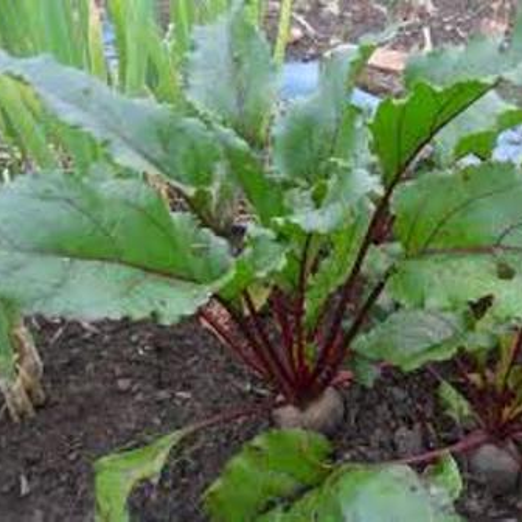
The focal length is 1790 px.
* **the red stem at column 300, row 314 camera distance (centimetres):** 152.3
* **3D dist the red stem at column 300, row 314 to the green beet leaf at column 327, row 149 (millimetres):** 142
